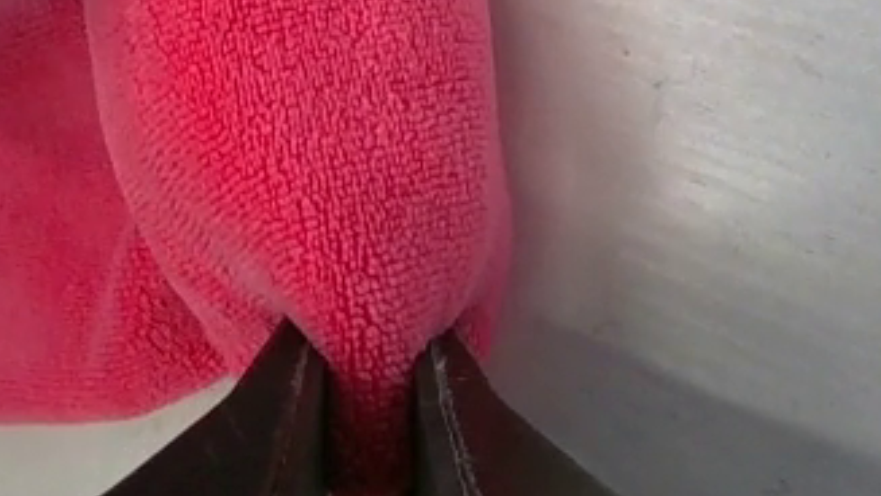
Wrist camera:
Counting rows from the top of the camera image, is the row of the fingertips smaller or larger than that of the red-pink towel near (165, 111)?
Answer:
Larger
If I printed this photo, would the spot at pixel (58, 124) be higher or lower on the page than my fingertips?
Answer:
Higher
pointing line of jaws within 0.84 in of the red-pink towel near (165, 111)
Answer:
No
